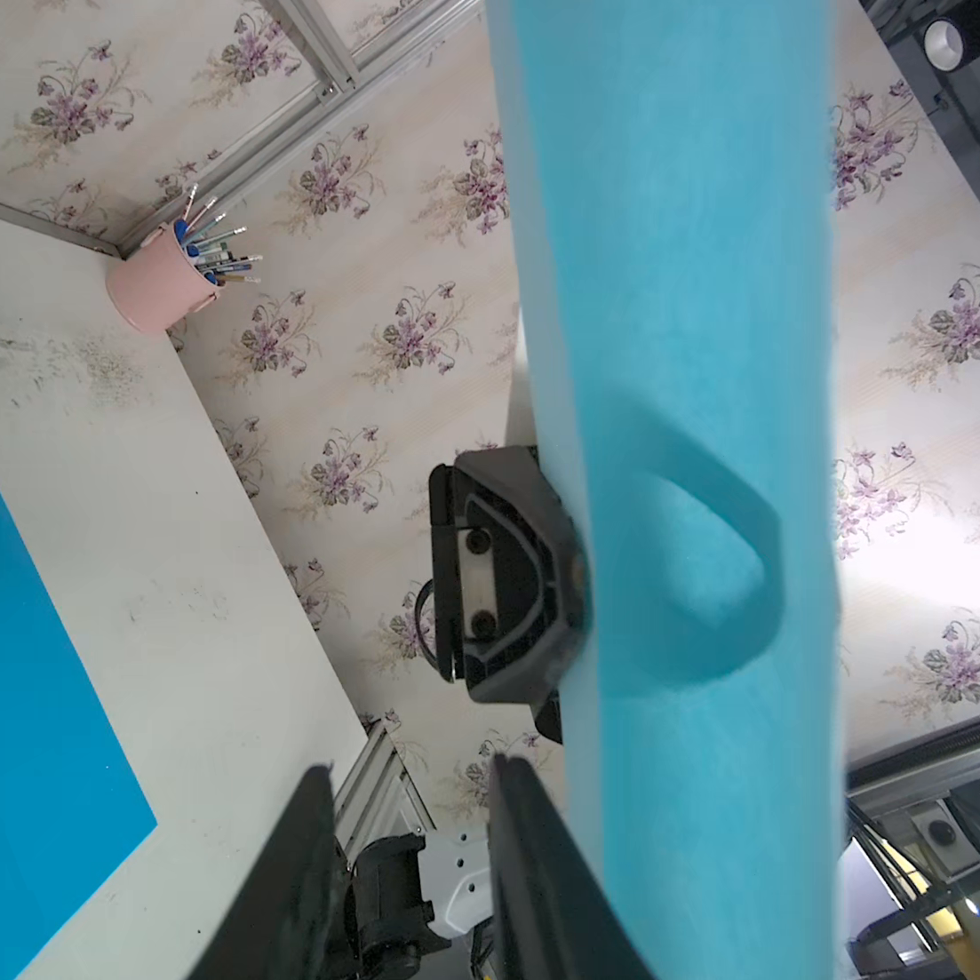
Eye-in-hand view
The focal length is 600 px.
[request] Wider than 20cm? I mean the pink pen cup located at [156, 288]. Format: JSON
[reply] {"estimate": false}
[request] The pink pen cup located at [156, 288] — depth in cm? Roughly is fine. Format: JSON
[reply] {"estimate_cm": 76}
